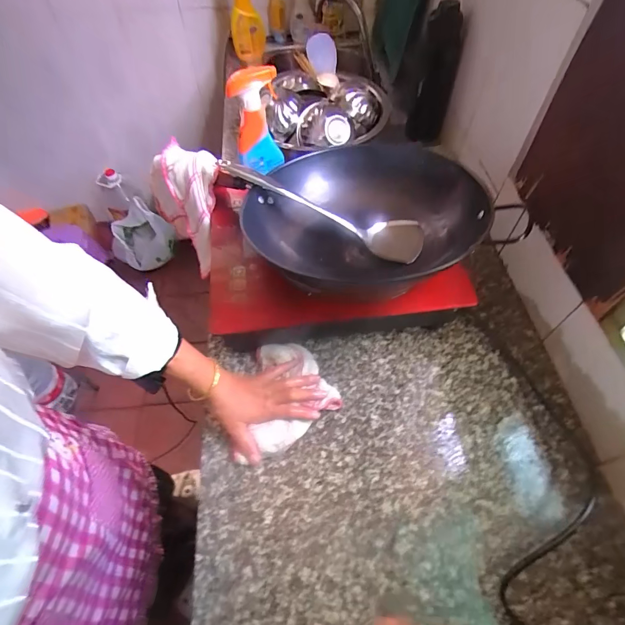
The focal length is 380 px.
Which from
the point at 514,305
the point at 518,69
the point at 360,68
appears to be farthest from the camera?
the point at 360,68

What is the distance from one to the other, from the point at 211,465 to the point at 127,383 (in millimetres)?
967

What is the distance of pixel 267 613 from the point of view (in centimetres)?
45.1

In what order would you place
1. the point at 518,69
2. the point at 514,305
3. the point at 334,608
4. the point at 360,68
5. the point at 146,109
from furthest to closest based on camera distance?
the point at 146,109, the point at 360,68, the point at 518,69, the point at 514,305, the point at 334,608

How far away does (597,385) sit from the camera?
1.763ft

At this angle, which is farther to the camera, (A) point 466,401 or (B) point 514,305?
(B) point 514,305

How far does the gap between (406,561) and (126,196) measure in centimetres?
168.6

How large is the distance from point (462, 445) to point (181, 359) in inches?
16.19

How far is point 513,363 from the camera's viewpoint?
624 mm

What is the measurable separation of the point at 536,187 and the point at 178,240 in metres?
1.375

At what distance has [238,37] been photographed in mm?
1167

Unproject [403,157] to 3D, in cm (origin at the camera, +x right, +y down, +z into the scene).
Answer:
(15.6, -26.7, 66.0)

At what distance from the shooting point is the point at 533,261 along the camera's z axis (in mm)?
852

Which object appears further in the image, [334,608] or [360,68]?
[360,68]

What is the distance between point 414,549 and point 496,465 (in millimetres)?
165

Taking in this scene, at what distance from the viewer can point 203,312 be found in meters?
1.699

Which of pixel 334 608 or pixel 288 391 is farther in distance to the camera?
pixel 288 391

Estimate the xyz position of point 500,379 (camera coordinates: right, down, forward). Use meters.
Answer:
(0.299, 0.106, 0.610)

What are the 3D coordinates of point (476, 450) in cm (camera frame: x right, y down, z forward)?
(23.7, 19.8, 55.3)

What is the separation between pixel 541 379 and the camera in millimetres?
609

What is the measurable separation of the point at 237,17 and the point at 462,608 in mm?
1502

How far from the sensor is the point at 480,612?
0.448 metres

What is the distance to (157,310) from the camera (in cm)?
47.3
